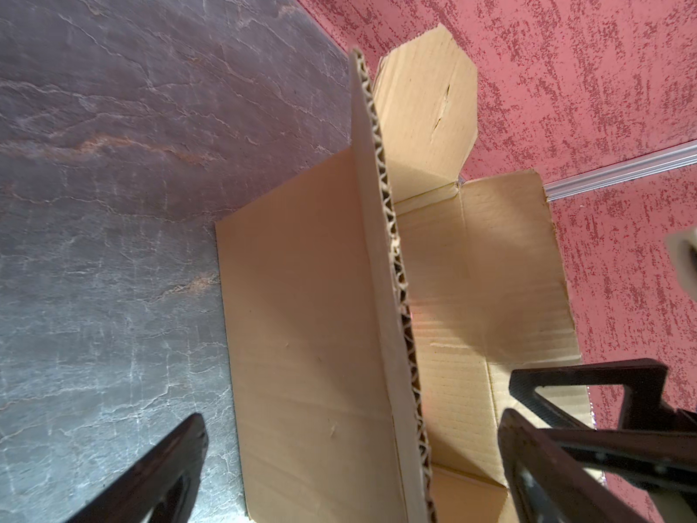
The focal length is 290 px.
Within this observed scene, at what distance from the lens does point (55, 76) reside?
19.5cm

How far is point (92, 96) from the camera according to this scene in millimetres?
208

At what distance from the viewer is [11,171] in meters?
0.176

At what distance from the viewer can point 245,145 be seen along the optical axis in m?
0.290

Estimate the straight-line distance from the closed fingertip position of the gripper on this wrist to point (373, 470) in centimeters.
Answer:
7.3

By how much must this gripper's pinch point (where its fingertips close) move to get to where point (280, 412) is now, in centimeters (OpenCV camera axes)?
(-4.7, 4.6, 10.8)

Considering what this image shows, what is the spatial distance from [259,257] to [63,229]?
4.69 inches

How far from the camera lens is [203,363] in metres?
0.235

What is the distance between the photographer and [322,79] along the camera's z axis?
15.18 inches

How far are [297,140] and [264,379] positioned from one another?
245 mm

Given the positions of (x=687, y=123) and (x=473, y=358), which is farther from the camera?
(x=687, y=123)

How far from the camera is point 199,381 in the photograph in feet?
0.759

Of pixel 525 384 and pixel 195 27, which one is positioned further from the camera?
pixel 195 27

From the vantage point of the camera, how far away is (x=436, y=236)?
257mm

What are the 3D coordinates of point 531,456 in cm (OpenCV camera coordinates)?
(4.8, 4.8, 7.8)

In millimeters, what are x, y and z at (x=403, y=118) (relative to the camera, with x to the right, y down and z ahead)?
(31, -76, 166)

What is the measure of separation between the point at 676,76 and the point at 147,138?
72.5 centimetres

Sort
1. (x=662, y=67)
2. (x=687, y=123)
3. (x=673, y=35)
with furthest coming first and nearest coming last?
(x=687, y=123)
(x=662, y=67)
(x=673, y=35)

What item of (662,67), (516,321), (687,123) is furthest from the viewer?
(687,123)

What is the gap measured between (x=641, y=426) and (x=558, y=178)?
2.397ft

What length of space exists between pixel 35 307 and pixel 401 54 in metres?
0.243

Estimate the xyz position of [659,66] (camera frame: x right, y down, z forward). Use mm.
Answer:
(469, -275, 433)

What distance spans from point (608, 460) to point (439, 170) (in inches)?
7.00

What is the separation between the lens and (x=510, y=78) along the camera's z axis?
1.557 ft

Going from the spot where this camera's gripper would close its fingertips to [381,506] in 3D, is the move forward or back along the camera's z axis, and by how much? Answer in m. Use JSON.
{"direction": "forward", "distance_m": 0.051}

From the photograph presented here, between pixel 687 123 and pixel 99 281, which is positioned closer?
pixel 99 281

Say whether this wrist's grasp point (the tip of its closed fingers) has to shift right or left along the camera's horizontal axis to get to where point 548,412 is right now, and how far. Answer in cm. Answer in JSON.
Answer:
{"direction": "right", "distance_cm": 12.7}
